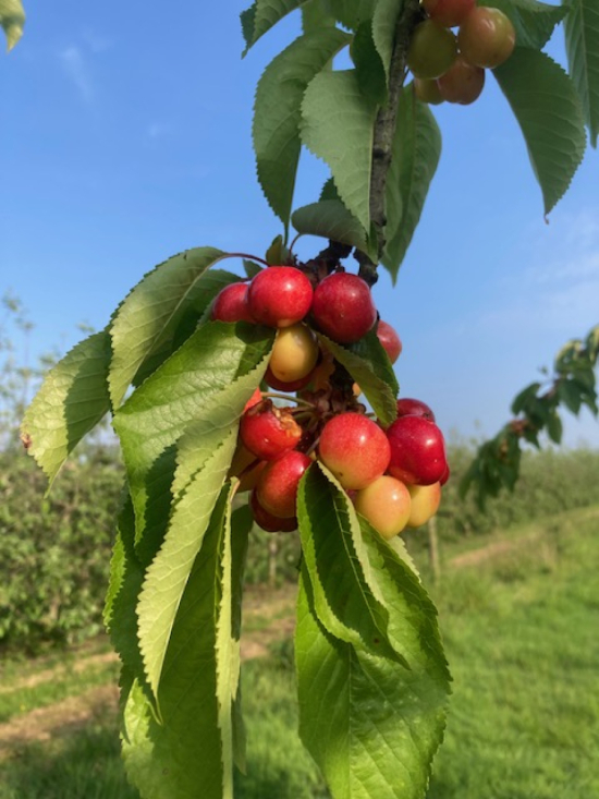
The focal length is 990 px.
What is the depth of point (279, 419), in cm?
30.0
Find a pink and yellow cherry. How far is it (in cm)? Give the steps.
Position in the image: (354, 449)
Endpoints: (334, 416), (373, 482)
Size in the image = √((373 - 334)² + (482 - 416)²) = 77 px
Real size ≈ 2.3 cm
Distance from the camera = focal length · real size / size in the image = 990 · 2.3 / 77 = 29.6 cm
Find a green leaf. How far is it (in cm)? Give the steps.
Position in the image: (182, 404)
Endpoints: (136, 544), (241, 324)
Size in the image = √((241 - 136)² + (544 - 324)²) = 244 px
Real size ≈ 7.3 cm
Distance from the camera = focal length · real size / size in the image = 990 · 7.3 / 244 = 29.6 cm
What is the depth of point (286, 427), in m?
0.299
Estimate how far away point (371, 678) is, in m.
0.290
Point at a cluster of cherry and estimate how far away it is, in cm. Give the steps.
Position in the image: (327, 408)
Endpoints: (264, 270), (388, 536)
Size in the image = √((388 - 264)² + (536 - 270)²) = 293 px
Real size ≈ 9.1 cm
Distance from the camera = focal length · real size / size in the image = 990 · 9.1 / 293 = 30.7 cm
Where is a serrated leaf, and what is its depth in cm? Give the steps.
Position in the image: (191, 687)
Endpoints: (169, 798), (228, 486)
Size in the image = √((228 - 169)² + (798 - 486)²) = 318 px
Real size ≈ 9.1 cm
Distance from the camera = focal length · real size / size in the image = 990 · 9.1 / 318 = 28.3 cm
